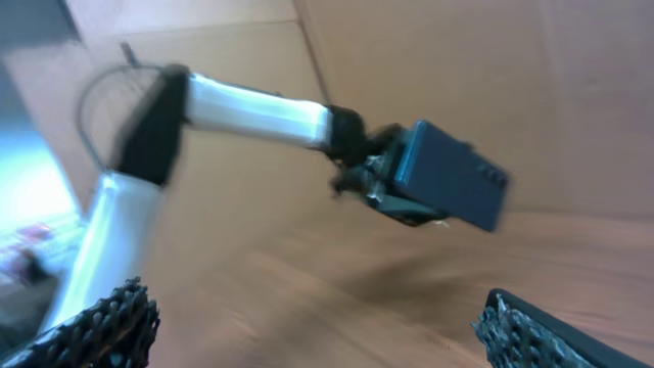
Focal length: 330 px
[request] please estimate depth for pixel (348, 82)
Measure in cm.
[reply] around 97.2 cm
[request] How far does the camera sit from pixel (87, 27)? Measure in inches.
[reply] around 32.7 in
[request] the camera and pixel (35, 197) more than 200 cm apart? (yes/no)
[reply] no
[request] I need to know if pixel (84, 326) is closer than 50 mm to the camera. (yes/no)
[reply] no
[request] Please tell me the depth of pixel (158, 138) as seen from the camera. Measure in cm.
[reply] around 34.7 cm
